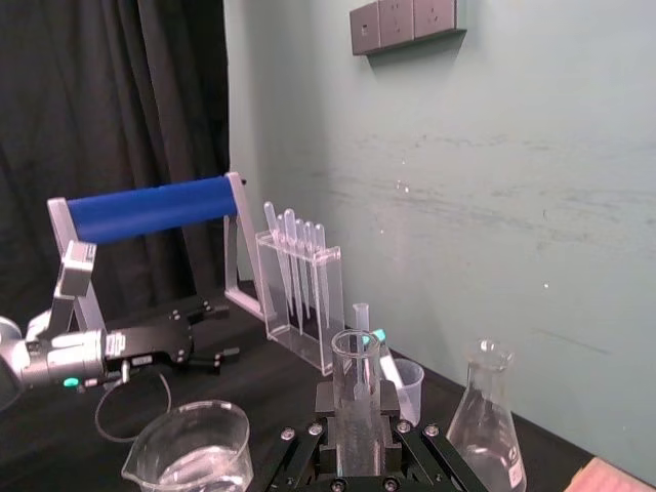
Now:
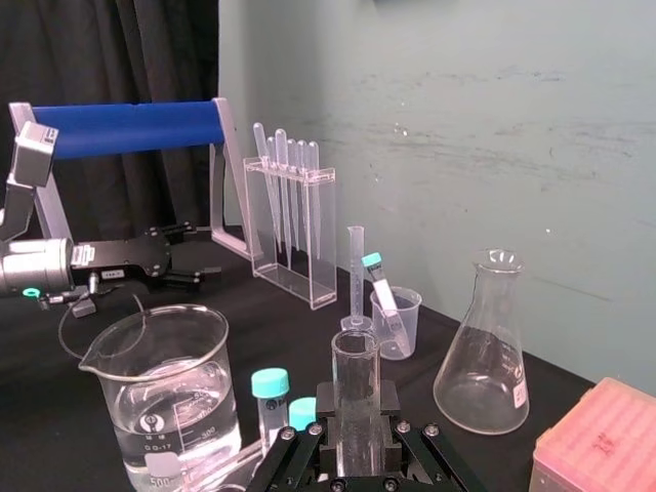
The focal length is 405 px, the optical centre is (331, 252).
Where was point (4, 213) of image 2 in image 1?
[50, 320]
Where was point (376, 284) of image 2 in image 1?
[382, 360]
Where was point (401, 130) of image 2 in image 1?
[402, 187]
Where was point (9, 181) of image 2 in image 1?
[55, 295]
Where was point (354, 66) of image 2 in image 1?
[356, 126]
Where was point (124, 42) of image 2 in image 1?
[142, 112]
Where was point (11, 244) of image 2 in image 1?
[53, 340]
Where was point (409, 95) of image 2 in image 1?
[409, 156]
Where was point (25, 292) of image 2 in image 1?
[65, 383]
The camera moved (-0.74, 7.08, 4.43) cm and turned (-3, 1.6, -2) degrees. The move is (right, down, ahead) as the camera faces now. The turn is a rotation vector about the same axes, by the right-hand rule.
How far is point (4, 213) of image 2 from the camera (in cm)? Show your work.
In image 1: (50, 320)
Lens distortion: small
With the camera's turn undone = (50, 320) rotated by (3, -1.6, 2) degrees = (33, 289)
Shift in y = 289 - 213 = 76 px
Pixels from centre = 289 - 252 = 37 px
Depth = (focal length · move down - pixels from centre · move ahead) / shift = (405 · 7.08 - 37 · 4.43) / 76 = (2867.4 - 163.91) / 76 = 2703.49 / 76 = 35.6 cm
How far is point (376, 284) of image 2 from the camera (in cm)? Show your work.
In image 1: (382, 360)
Lens distortion: small
With the camera's turn undone = (382, 360) rotated by (3, -1.6, 2) degrees = (367, 339)
Shift in y = 339 - 284 = 55 px
Pixels from centre = 339 - 252 = 87 px
Depth = (focal length · move down - pixels from centre · move ahead) / shift = (405 · 7.08 - 87 · 4.43) / 55 = (2867.4 - 385.41) / 55 = 2481.99 / 55 = 45.1 cm
